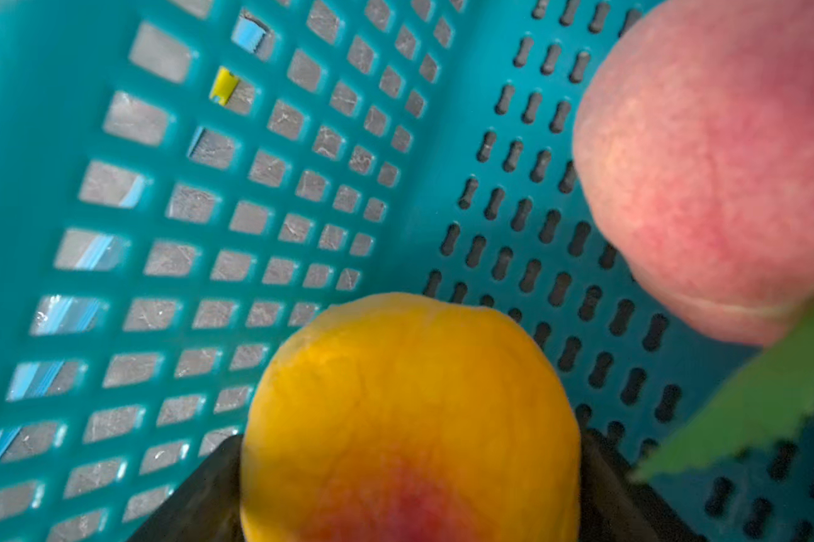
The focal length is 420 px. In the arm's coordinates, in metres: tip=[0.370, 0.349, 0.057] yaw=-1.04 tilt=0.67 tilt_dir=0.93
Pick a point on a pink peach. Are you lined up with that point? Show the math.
Pink peach: at (797, 126)
Going straight down, the gripper lands at: (414, 470)
Error right in the image ≈ 0.062 m
Error up in the image ≈ 0.056 m
Image right, in the arm's axes = (cos(yaw), sin(yaw)) = (cos(-1.04), sin(-1.04)) = (0.506, -0.862)
Image up, in the arm's axes = (-sin(yaw), cos(yaw)) = (0.862, 0.506)
Move = error right · image right + error up · image up = 0.062 · (0.506, -0.862) + 0.056 · (0.862, 0.506) = (0.080, -0.025) m
Target = tip + move = (0.370, 0.349) + (0.080, -0.025) = (0.450, 0.324) m
Length of the move = √(0.080² + (-0.025)²) = 0.084 m
Lined up (within 0.02 m)? 0.084 ≥ 0.02, so no
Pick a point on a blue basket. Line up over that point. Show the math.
Blue basket: at (12, 60)
Going straight down, the gripper lands at: (414, 470)
Error right in the image ≈ -0.036 m
Error up in the image ≈ 0.064 m
Image right, in the arm's axes = (cos(yaw), sin(yaw)) = (cos(-1.04), sin(-1.04)) = (0.506, -0.862)
Image up, in the arm's axes = (-sin(yaw), cos(yaw)) = (0.862, 0.506)
Move = error right · image right + error up · image up = -0.036 · (0.506, -0.862) + 0.064 · (0.862, 0.506) = (0.037, 0.063) m
Target = tip + move = (0.370, 0.349) + (0.037, 0.063) = (0.407, 0.412) m
Length of the move = √(0.037² + 0.063²) = 0.073 m
Lined up before the move (within 0.02 m)? 0.073 ≥ 0.02, so no
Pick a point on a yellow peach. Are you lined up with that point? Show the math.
Yellow peach: at (405, 387)
Going straight down, the gripper lands at: (414, 470)
Error right in the image ≈ 0.005 m (as if seen from straight overhead; perspective puts the point's pixel left of the landing spot)
Error up in the image ≈ 0.020 m
Image right, in the arm's axes = (cos(yaw), sin(yaw)) = (cos(-1.04), sin(-1.04)) = (0.506, -0.862)
Image up, in the arm's axes = (-sin(yaw), cos(yaw)) = (0.862, 0.506)
Move = error right · image right + error up · image up = 0.005 · (0.506, -0.862) + 0.020 · (0.862, 0.506) = (0.020, 0.006) m
Target = tip + move = (0.370, 0.349) + (0.020, 0.006) = (0.390, 0.355) m
Length of the move = √(0.020² + 0.006²) = 0.021 m
Lined up (within 0.02 m)? 0.021 ≥ 0.02, so no
